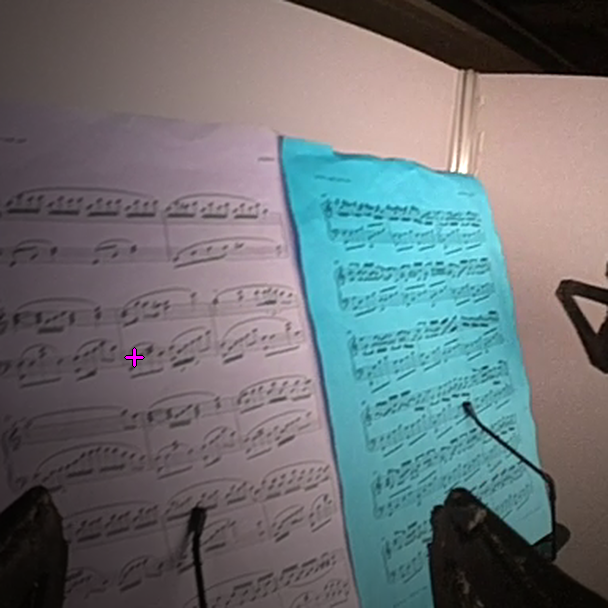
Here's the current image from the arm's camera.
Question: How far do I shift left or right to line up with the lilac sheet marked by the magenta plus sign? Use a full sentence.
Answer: The TCP must translate sideways to align with the lilac sheet marked by the magenta plus sign, by 0.048m to the left.

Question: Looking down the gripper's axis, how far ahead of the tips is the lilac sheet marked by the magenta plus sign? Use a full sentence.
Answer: The fingertips would come level with the lilac sheet marked by the magenta plus sign after a forward move of 0.119m.

